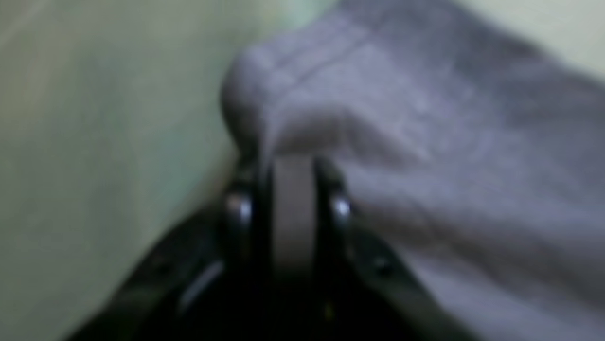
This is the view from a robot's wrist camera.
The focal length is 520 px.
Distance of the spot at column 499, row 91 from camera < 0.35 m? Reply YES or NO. YES
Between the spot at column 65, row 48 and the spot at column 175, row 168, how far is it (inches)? 2.7 in
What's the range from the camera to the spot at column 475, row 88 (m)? 0.169 m
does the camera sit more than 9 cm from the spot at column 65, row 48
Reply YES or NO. YES
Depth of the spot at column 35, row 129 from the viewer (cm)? 17.0 cm
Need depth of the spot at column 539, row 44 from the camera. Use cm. 18.0 cm
